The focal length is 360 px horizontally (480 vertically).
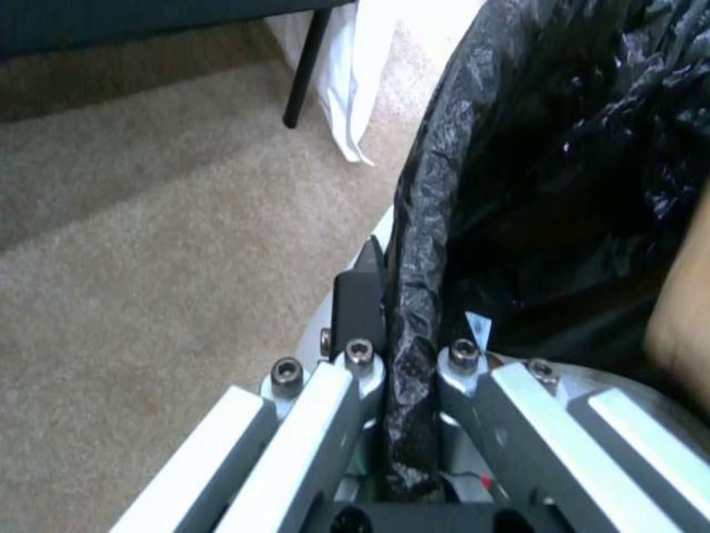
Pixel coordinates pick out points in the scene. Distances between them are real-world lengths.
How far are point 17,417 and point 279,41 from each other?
594 millimetres

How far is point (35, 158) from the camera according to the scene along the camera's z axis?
0.422 m

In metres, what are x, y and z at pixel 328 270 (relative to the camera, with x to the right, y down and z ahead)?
(-0.039, 0.008, 0.556)

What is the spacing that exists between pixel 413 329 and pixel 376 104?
742mm

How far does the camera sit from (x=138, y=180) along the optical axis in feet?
1.544

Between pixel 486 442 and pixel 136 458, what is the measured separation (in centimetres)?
38.0

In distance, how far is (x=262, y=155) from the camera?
588 mm

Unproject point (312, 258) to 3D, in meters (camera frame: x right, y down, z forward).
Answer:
(-0.063, -0.006, 0.549)

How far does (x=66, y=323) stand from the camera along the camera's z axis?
1.210 feet

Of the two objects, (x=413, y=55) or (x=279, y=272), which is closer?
(x=279, y=272)

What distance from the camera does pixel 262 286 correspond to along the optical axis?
493 millimetres

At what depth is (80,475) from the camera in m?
0.327

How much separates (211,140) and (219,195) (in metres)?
0.079

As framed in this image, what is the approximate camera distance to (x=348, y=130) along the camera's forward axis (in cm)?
61.0

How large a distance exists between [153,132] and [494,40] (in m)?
0.522

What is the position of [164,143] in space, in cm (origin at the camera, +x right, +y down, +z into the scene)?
(-27.0, -12.7, 51.1)

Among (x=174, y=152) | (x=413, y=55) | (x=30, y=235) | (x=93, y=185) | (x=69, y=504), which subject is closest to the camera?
(x=69, y=504)

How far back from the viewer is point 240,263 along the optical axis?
0.491 metres

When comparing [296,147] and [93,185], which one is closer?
[93,185]

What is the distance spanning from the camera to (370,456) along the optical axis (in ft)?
0.309

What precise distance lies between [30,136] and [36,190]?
0.201 ft

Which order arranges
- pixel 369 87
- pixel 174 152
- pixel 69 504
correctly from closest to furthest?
pixel 69 504 < pixel 174 152 < pixel 369 87

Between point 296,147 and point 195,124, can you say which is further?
point 296,147
